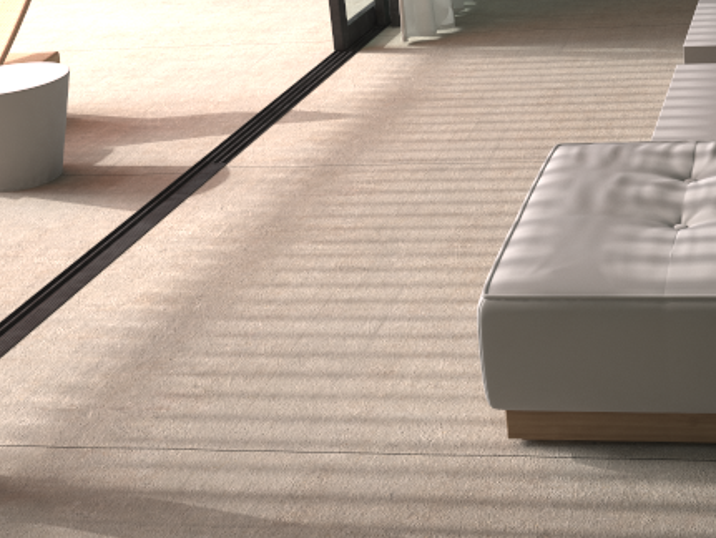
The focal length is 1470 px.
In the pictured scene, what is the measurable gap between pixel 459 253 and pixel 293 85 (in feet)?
7.55

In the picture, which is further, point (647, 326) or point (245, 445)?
point (245, 445)

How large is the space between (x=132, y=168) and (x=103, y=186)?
203mm

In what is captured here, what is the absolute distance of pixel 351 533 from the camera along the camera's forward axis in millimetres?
3142

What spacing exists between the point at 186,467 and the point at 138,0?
591cm

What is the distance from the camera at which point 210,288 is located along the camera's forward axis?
447 centimetres

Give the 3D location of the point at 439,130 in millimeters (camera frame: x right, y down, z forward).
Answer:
(309, -528, 5670)

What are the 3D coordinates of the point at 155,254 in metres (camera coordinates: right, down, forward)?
(-0.63, -0.05, 4.79)

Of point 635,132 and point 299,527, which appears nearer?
point 299,527

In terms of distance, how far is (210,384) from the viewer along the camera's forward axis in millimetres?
3873

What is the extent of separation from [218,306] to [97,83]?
3.04 meters

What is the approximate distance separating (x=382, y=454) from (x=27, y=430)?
0.92 meters

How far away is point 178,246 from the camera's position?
4.83 m

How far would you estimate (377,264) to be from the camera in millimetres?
4473

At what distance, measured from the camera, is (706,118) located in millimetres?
4592

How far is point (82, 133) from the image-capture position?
6294 millimetres

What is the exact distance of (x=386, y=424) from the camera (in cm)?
355

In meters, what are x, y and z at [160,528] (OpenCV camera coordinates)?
(-0.40, 0.53, 3.27)

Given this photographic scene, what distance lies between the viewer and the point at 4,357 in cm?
420

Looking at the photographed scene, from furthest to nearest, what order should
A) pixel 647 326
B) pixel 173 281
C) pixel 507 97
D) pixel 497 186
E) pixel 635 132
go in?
pixel 507 97, pixel 635 132, pixel 497 186, pixel 173 281, pixel 647 326

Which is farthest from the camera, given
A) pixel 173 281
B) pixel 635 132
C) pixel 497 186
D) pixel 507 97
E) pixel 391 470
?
pixel 507 97

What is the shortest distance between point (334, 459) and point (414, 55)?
3687 millimetres

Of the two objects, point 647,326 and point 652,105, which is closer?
point 647,326
